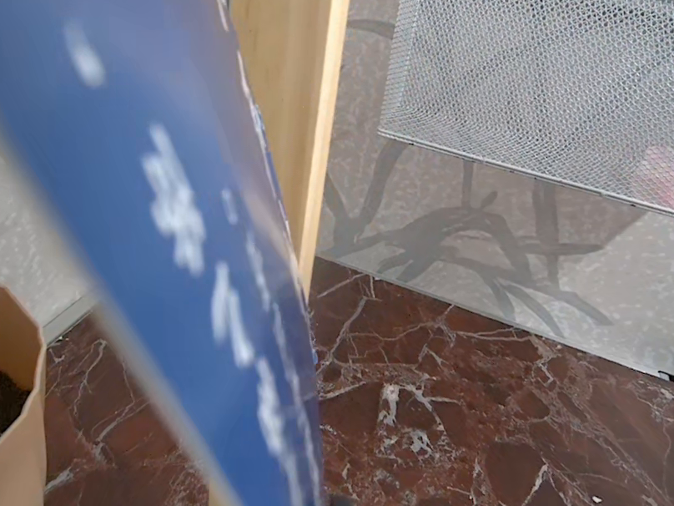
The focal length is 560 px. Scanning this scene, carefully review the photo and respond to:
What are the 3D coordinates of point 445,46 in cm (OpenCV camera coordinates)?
(12.3, -22.1, 62.6)

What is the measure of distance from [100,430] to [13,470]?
0.224 metres

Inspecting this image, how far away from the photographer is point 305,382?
84 millimetres

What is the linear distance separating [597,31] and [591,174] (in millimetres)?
139

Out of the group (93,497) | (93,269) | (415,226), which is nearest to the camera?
(93,269)

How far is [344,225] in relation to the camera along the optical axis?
2.675 feet

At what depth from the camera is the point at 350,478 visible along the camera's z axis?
498 millimetres

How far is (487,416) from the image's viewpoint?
1.904 feet

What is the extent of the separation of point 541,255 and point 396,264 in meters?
0.196

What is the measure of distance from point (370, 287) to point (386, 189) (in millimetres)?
133

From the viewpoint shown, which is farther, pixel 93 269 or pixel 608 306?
pixel 608 306

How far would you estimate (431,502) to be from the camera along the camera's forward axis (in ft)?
1.617

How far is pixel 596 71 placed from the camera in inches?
23.30

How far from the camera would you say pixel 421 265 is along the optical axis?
80.0 centimetres

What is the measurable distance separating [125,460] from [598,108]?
568 millimetres

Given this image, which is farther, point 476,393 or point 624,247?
point 624,247

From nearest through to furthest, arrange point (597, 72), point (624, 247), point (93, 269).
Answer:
1. point (93, 269)
2. point (597, 72)
3. point (624, 247)

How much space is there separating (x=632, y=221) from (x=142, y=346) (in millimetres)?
722

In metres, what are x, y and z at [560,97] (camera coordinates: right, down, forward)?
(0.246, -0.163, 0.618)

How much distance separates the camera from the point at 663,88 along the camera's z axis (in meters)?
0.573

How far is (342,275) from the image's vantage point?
733 millimetres

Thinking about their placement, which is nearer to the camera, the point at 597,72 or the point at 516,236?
the point at 597,72

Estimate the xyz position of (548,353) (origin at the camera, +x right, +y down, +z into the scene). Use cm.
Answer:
(24.4, 10.7, 67.0)
